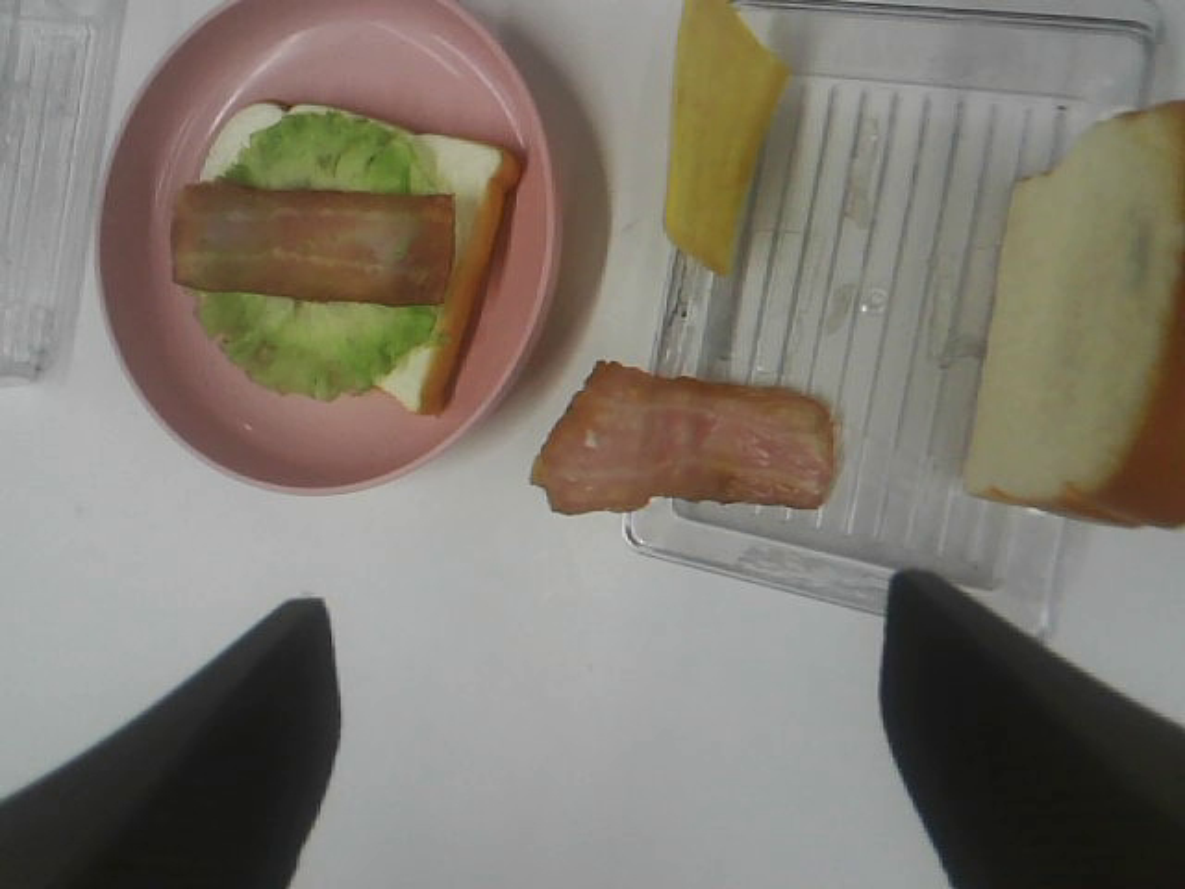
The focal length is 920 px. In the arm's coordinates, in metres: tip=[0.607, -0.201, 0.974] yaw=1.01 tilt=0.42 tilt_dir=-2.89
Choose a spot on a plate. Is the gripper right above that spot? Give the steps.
Plate: pixel (373, 49)
Where the gripper would land: (763, 456)
Offset right in the picture ≈ -0.165 m
Offset up in the picture ≈ 0.158 m
Picture right, in the arm's axes = (cos(yaw), sin(yaw)) = (cos(1.01), sin(1.01)) = (0.532, 0.847)
Picture up, in the arm's axes = (-sin(yaw), cos(yaw)) = (-0.847, 0.532)
Move = offset right × picture right + offset up × picture up = -0.165 × (0.532, 0.847) + 0.158 × (-0.847, 0.532) = (-0.222, -0.056) m
New position = tip + move = (0.607, -0.201) + (-0.222, -0.056) = (0.385, -0.257) m
Distance to move = √((-0.222)² + (-0.056)²) = 0.229 m
Lined up (within 0.02 m)? 0.229 ≥ 0.02, so no
